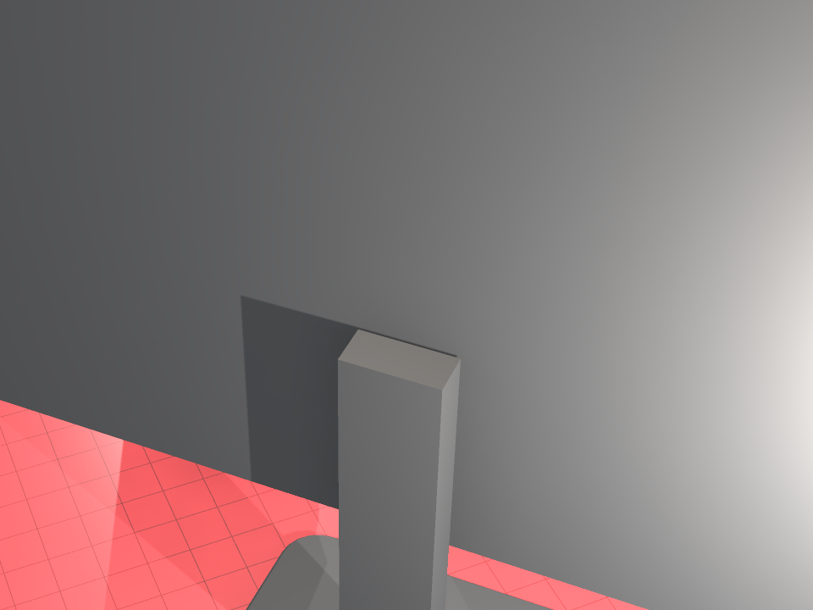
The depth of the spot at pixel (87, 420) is 0.895 meters.
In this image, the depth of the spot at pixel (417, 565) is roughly 0.814 meters.
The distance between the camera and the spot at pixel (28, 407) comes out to 0.910 meters.
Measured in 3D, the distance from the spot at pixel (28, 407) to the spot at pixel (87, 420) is 0.042 meters.
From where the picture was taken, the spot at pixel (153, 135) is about 0.740 meters away.
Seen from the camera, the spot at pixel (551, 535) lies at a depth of 0.799 meters.
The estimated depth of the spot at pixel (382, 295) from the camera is 0.744 meters.
